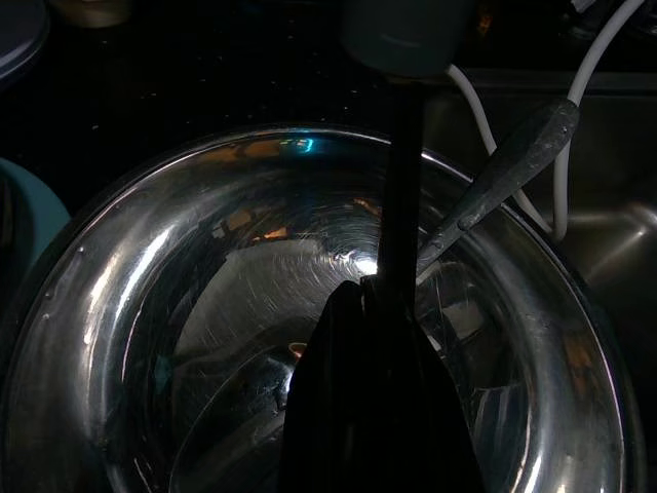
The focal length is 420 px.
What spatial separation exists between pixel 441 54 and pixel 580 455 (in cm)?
33.2

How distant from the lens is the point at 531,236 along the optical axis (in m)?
0.129

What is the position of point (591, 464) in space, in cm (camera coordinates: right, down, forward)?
(7.4, 6.3, 11.7)

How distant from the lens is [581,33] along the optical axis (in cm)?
46.3

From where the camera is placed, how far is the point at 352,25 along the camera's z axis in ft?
1.160

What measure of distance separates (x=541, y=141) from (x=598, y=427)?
0.281 ft

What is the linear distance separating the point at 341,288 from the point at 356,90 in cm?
29.0

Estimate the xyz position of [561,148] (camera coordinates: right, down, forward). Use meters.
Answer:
(0.057, -0.023, 0.102)

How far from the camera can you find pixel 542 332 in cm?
13.5

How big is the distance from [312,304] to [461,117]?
34.8 cm

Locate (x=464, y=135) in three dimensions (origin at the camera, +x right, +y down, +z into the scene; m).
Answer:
(0.142, -0.113, 0.439)

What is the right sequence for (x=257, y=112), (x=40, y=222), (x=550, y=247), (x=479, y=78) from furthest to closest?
(x=479, y=78) > (x=257, y=112) > (x=40, y=222) > (x=550, y=247)

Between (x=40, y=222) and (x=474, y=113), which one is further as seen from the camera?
(x=474, y=113)

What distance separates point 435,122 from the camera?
418mm

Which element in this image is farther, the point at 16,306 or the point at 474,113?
the point at 474,113

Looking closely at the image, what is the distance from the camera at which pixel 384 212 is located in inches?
3.91

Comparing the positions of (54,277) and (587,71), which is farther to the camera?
(587,71)

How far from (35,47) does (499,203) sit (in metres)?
0.341

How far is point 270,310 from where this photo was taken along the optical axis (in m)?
0.145

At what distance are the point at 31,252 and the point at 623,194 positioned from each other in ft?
2.194

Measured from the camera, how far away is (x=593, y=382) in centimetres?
12.5

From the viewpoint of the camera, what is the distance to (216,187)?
0.142m

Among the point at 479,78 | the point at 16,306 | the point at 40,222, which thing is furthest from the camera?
the point at 479,78
